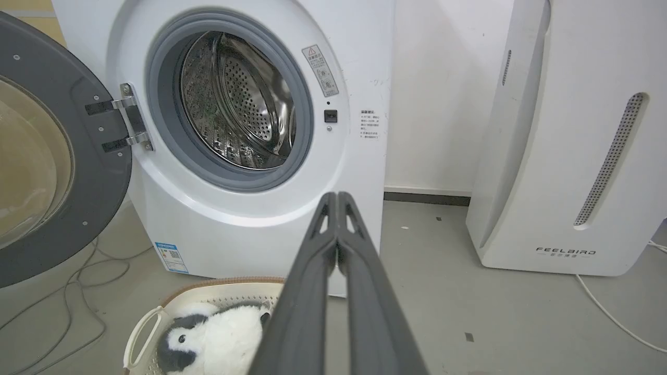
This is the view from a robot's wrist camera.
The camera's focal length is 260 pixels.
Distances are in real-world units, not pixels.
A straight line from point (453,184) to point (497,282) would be 15.3 in long.
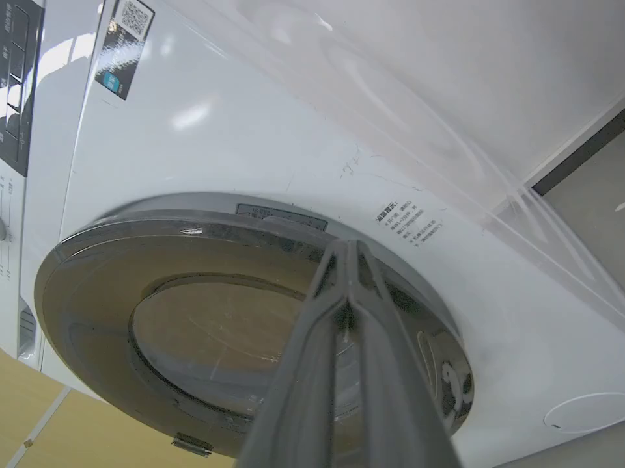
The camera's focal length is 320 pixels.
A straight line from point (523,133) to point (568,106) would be 3.8 in long.
